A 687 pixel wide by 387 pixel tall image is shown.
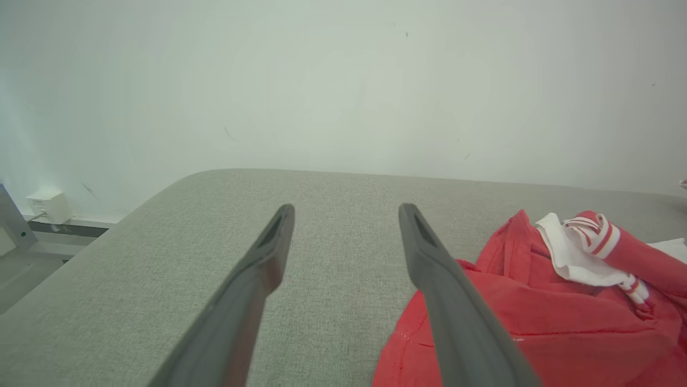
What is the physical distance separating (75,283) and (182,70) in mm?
511

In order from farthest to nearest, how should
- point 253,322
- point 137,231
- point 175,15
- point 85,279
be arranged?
point 175,15 → point 137,231 → point 85,279 → point 253,322

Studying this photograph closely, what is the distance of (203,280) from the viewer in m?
0.242

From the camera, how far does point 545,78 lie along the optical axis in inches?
21.71

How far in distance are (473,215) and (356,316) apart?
0.227 metres

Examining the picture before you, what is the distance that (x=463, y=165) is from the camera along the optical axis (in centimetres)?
64.3

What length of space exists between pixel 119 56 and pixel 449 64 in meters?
0.737

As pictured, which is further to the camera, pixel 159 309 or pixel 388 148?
pixel 388 148

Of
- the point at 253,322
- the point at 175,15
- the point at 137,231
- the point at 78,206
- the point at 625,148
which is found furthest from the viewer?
the point at 78,206

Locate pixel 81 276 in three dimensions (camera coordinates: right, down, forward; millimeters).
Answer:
(-272, 74, 250)

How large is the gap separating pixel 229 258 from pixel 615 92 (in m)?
0.850

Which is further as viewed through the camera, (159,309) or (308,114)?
(308,114)

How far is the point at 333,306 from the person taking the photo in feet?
0.733

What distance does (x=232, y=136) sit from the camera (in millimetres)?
629

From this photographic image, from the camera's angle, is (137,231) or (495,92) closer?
(137,231)

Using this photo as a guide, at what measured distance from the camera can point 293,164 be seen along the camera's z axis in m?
0.654

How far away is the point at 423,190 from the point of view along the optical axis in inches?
16.47

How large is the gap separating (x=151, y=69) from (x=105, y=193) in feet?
1.278

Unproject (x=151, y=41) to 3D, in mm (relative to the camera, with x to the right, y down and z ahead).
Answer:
(-427, -357, 541)

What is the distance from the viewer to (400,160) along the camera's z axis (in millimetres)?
643

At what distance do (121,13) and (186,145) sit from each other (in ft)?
0.991

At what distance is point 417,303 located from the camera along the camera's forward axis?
22.0 cm

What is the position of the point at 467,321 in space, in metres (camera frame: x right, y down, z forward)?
(0.029, 0.028, 0.061)
